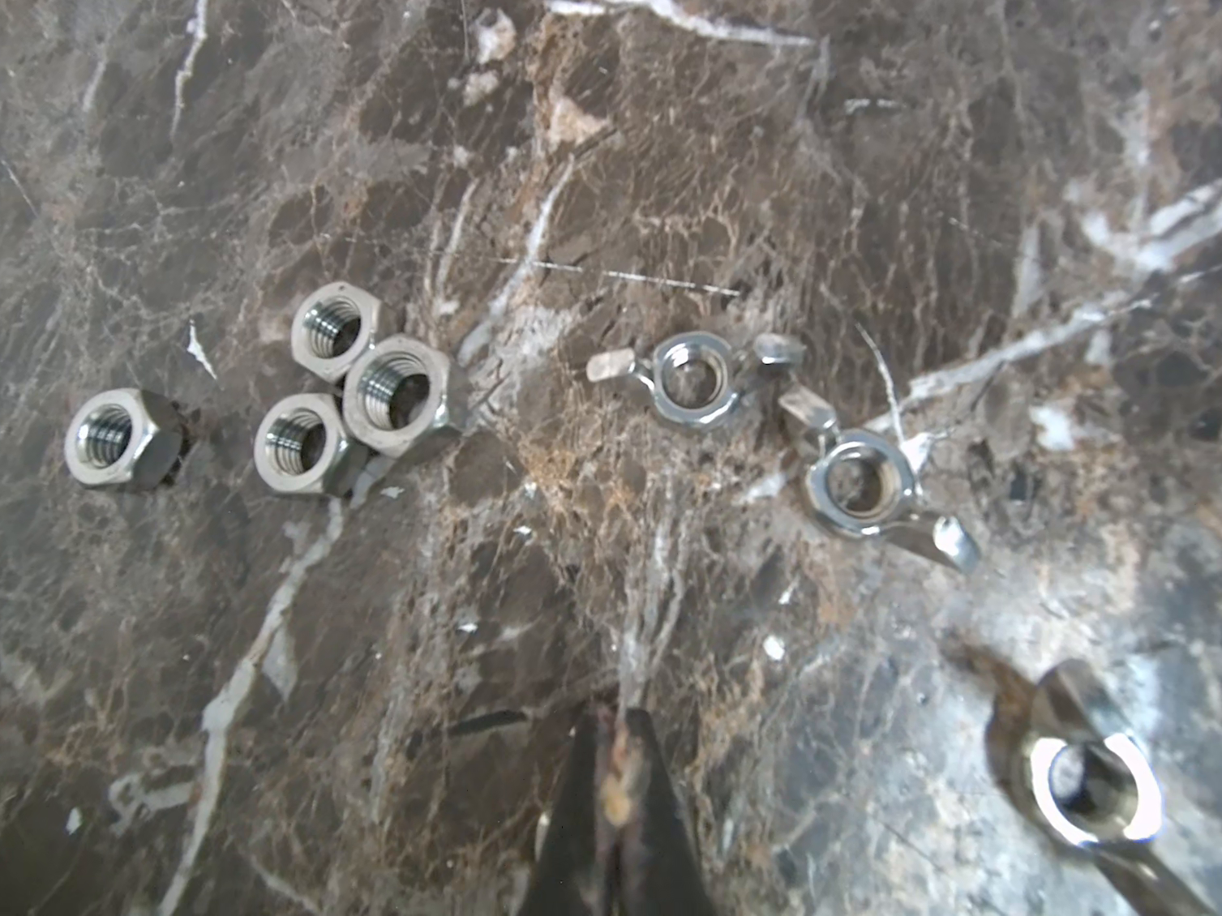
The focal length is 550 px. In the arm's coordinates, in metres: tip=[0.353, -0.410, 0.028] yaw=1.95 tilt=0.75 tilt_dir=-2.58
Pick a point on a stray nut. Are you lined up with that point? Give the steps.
Stray nut: pixel (406, 387)
Where the gripper would land if lowered vertically: (625, 716)
Gap right in the picture: about -0.051 m
Gap up in the picture: about 0.067 m
Picture right, in the arm's axes = (cos(yaw), sin(yaw)) = (cos(1.95), sin(1.95)) = (-0.370, 0.929)
Picture up, in the arm's axes = (-sin(yaw), cos(yaw)) = (-0.929, -0.370)
Move = gap right * picture right + gap up * picture up = -0.051 * (-0.370, 0.929) + 0.067 * (-0.929, -0.370) = (-0.043, -0.072) m
Target = tip + move = (0.353, -0.410) + (-0.043, -0.072) = (0.310, -0.482) m
Length of the move = sqrt((-0.043)^2 + (-0.072)^2) = 0.084 m
Lined up (within 0.02 m)? 0.084 >= 0.02, so no
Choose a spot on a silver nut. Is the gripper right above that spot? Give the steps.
Silver nut: pixel (126, 427)
Where the gripper would land if lowered vertically: (625, 716)
Gap right in the picture: about -0.122 m
Gap up in the picture: about 0.058 m
Picture right, in the arm's axes = (cos(yaw), sin(yaw)) = (cos(1.95), sin(1.95)) = (-0.370, 0.929)
Picture up, in the arm's axes = (-sin(yaw), cos(yaw)) = (-0.929, -0.370)
Move = gap right * picture right + gap up * picture up = -0.122 * (-0.370, 0.929) + 0.058 * (-0.929, -0.370) = (-0.009, -0.135) m
Target = tip + move = (0.353, -0.410) + (-0.009, -0.135) = (0.344, -0.545) m
Length of the move = sqrt((-0.009)^2 + (-0.135)^2) = 0.135 m
Lined up (within 0.02 m)? 0.135 >= 0.02, so no
